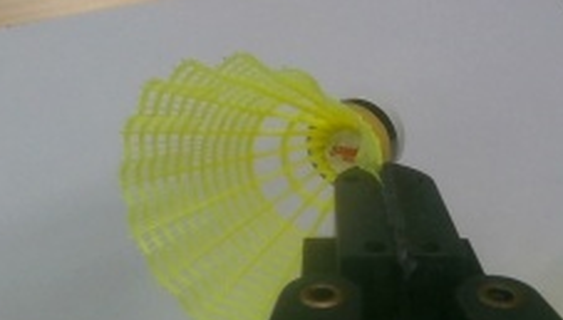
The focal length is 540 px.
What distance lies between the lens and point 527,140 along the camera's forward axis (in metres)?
0.304

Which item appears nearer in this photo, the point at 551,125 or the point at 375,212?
the point at 375,212

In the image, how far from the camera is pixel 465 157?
29.0 cm

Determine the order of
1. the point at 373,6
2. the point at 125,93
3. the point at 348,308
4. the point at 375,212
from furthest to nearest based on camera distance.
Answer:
1. the point at 373,6
2. the point at 125,93
3. the point at 375,212
4. the point at 348,308

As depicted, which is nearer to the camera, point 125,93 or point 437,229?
point 437,229

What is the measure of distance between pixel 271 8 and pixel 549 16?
217mm

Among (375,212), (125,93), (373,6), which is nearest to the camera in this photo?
(375,212)

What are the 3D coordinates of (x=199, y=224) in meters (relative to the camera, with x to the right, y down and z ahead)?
(-0.024, 0.019, 0.160)

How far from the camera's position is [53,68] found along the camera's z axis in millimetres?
302

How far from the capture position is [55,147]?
0.266m

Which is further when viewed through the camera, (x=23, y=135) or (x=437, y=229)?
(x=23, y=135)

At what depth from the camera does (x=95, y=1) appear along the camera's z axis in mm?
389

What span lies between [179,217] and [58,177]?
0.394ft

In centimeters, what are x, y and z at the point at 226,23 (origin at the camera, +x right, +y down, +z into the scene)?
(-3.4, -8.6, 34.8)

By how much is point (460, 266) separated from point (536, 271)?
19.4cm

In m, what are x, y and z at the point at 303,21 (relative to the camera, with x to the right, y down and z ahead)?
(0.016, -0.092, 0.359)

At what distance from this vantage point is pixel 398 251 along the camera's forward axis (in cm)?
8.0

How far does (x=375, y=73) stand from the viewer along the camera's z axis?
1.082ft

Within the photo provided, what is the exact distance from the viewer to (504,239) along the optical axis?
10.02 inches

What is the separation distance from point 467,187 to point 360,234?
20.8cm

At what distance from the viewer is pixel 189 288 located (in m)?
0.156

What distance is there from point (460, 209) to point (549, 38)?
0.637 feet

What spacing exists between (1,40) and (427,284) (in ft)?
1.007
